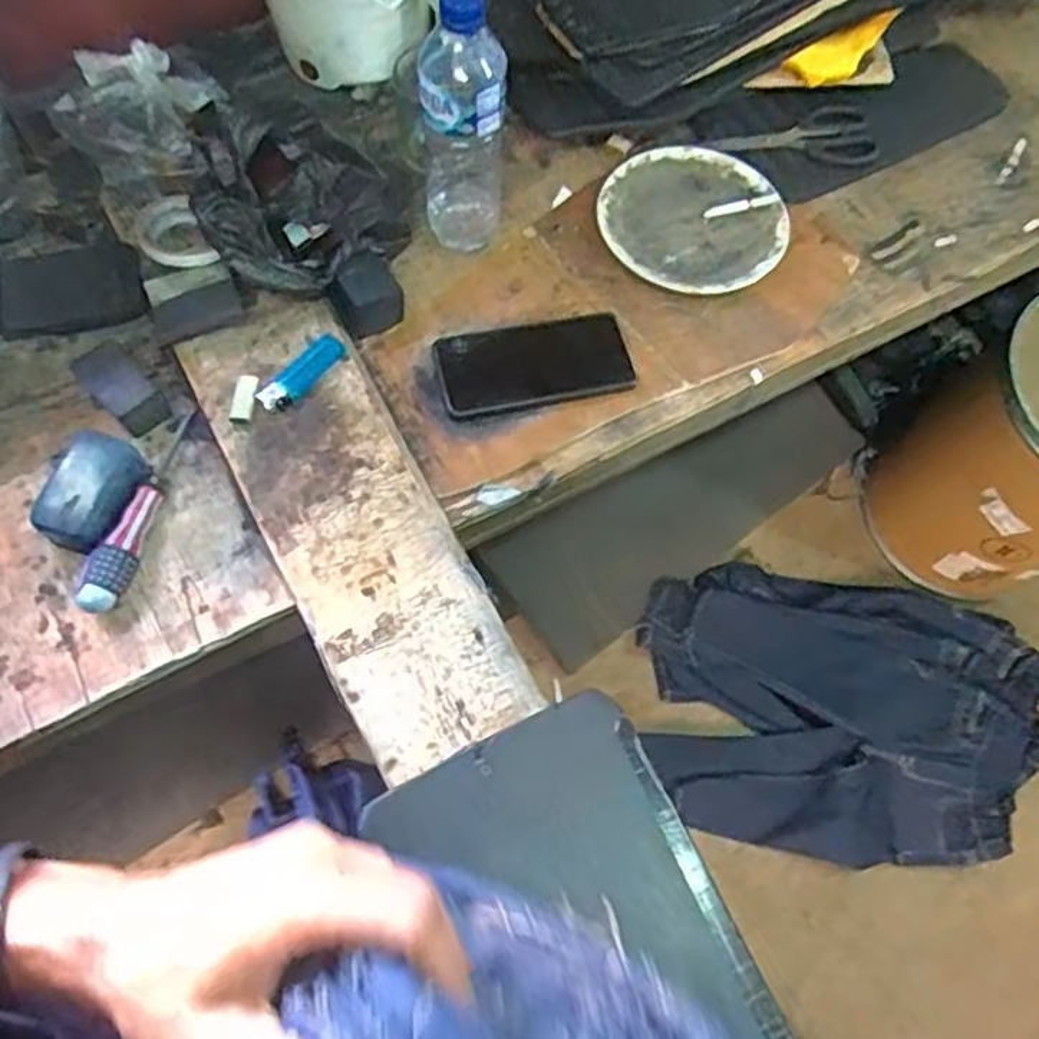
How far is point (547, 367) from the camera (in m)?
0.722
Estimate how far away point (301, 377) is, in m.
0.685
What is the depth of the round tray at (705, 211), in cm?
78.7
